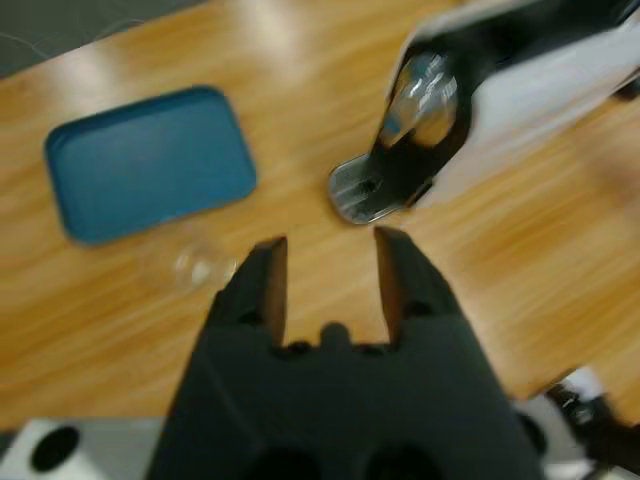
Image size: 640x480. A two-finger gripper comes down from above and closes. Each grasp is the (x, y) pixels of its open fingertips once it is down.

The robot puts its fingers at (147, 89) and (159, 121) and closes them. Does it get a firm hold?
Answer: Yes

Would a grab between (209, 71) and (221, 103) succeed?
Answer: No

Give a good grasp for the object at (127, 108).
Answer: [[126, 95], [136, 128]]

